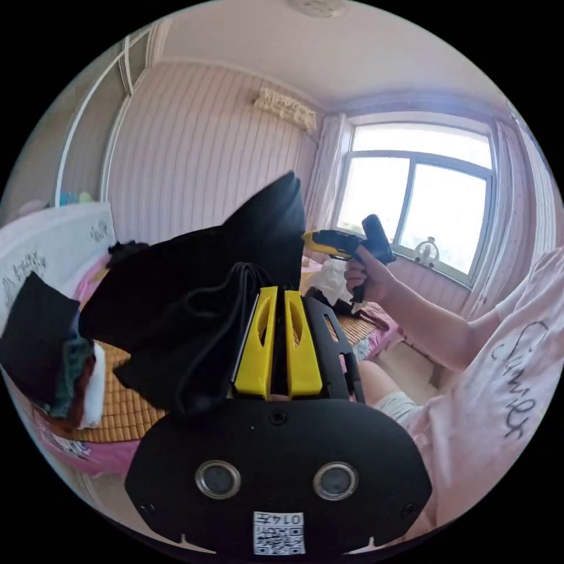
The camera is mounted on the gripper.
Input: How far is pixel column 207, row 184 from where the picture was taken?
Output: Roughly 1.93 meters.
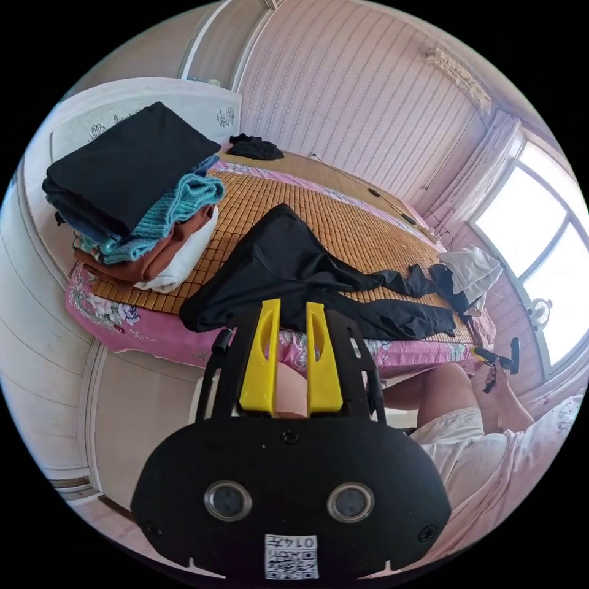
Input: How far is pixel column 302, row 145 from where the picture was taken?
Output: Roughly 1.65 meters.
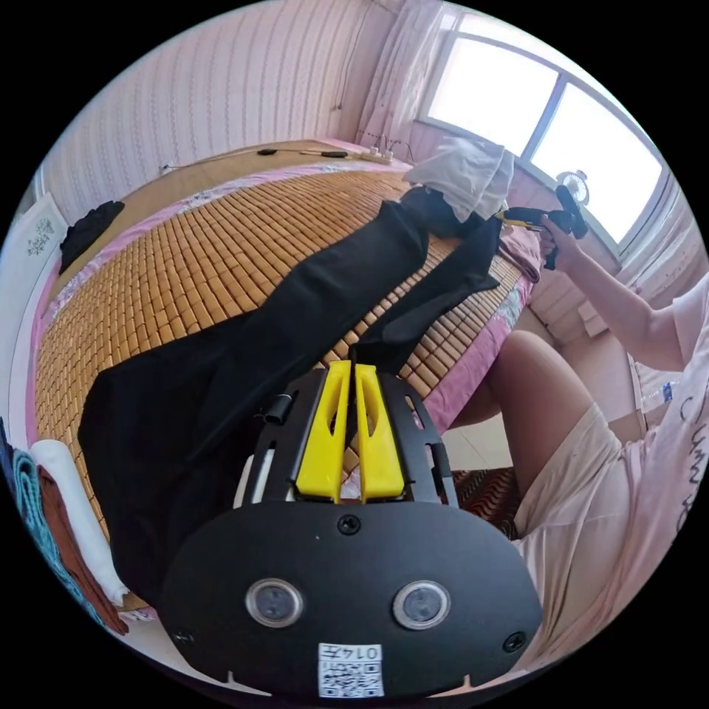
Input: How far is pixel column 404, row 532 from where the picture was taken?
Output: Roughly 0.04 meters.
